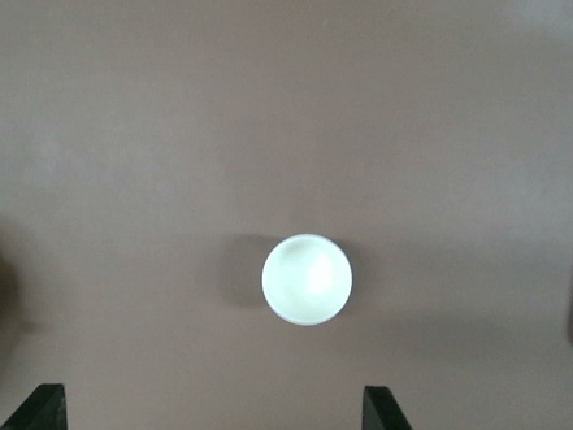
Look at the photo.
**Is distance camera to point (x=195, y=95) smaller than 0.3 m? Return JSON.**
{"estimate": false}

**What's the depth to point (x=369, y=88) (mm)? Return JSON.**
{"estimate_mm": 520}

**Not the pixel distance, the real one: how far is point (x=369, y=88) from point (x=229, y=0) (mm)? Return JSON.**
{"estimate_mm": 168}

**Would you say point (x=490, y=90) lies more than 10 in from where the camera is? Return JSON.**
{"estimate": true}

